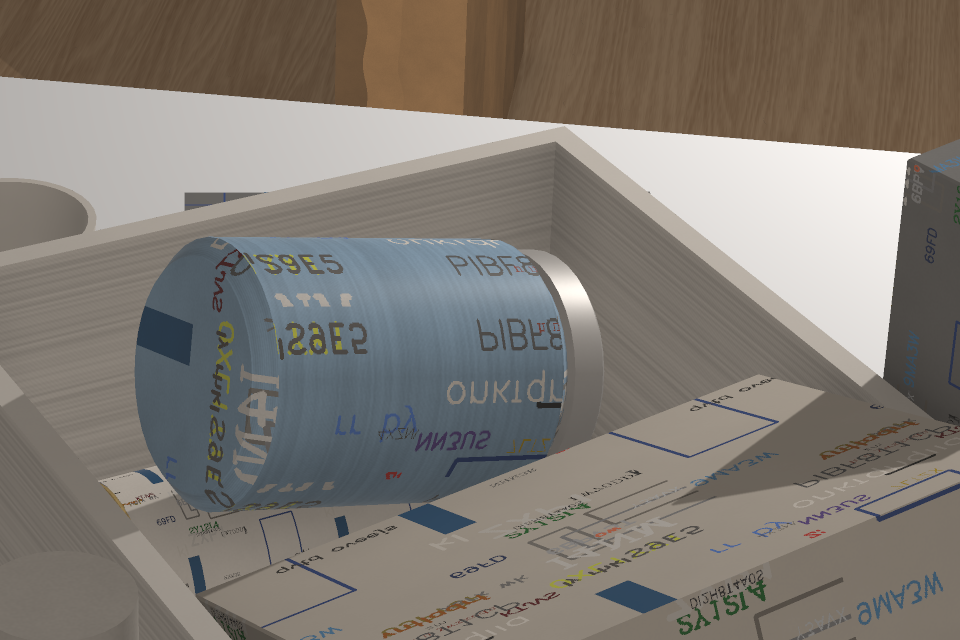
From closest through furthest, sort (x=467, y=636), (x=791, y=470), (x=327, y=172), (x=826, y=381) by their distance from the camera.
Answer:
1. (x=467, y=636)
2. (x=791, y=470)
3. (x=826, y=381)
4. (x=327, y=172)

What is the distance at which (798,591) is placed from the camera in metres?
0.93

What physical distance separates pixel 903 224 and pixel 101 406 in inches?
11.61

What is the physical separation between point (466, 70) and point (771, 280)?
4.247 ft

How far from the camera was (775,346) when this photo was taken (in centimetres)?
112.7

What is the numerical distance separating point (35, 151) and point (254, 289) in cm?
46.1

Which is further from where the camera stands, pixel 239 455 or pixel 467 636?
pixel 239 455

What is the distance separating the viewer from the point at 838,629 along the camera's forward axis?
939 millimetres

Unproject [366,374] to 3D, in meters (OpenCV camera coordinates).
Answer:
(-0.035, 0.017, 1.042)

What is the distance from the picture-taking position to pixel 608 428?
124.3 cm

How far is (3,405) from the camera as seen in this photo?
3.468 ft

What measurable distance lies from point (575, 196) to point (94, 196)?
0.29m

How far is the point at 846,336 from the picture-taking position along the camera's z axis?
135.7 centimetres

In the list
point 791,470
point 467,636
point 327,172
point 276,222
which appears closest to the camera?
point 467,636

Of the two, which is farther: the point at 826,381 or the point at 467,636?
the point at 826,381

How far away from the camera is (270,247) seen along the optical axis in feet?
3.45

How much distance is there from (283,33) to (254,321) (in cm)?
226.0

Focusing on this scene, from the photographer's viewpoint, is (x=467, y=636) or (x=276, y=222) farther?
(x=276, y=222)

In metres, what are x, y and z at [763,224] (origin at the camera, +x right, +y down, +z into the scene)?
(0.120, -0.041, 1.437)

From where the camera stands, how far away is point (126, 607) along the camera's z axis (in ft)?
2.07

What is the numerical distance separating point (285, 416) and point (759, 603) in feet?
0.58

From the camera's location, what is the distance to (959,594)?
0.96m

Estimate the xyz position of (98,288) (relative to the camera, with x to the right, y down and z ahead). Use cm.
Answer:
(-13.1, -1.1, 115.8)
